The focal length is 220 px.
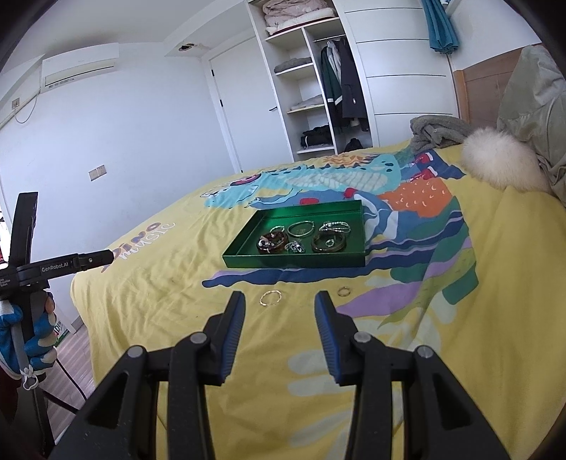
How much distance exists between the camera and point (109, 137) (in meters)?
1.375

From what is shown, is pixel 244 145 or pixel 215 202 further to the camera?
pixel 244 145

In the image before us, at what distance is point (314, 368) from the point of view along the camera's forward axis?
0.744ft

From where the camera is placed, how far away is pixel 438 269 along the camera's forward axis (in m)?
0.266

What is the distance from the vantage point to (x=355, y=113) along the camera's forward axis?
1.441 metres

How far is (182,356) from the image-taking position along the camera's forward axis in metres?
0.063

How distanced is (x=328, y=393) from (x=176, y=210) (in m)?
1.102

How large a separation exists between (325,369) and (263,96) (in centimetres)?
260.9

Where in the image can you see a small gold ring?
[343,292]

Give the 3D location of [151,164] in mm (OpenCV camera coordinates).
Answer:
(-1299, -668, 1814)

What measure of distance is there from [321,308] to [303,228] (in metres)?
0.448

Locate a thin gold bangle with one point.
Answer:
(271, 297)

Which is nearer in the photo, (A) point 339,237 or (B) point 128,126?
(A) point 339,237

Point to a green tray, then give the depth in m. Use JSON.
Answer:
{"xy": [293, 261], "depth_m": 0.417}

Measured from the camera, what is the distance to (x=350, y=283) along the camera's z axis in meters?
0.344

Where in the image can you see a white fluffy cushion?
(496, 161)

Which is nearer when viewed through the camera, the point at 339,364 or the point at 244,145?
the point at 339,364

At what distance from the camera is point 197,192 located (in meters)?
1.349

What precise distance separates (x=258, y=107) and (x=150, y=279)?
7.781 ft

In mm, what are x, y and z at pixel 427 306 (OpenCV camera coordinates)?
(195, 100, 232)

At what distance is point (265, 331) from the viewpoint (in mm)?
304
